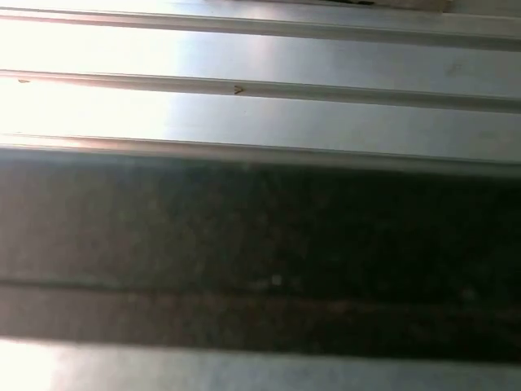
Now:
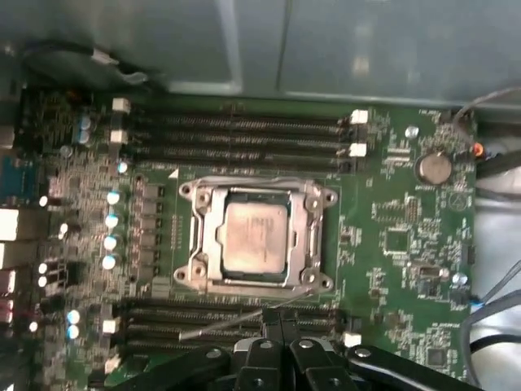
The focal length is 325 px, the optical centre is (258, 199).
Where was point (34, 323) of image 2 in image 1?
out of view
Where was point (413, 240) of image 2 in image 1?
out of view
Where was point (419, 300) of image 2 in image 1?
out of view
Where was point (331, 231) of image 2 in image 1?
out of view
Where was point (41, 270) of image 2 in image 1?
out of view
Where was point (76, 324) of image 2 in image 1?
out of view
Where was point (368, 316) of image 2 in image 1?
out of view
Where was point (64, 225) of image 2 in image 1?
out of view
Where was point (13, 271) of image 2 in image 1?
out of view
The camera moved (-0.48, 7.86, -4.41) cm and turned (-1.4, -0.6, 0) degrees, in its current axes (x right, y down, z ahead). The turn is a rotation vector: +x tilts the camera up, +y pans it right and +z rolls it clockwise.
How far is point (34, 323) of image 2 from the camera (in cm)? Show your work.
In image 1: out of view, so can't triangulate
Estimated depth ≈ 19.8 cm
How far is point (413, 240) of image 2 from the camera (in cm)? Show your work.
In image 1: out of view, so can't triangulate
Estimated depth ≈ 21.0 cm
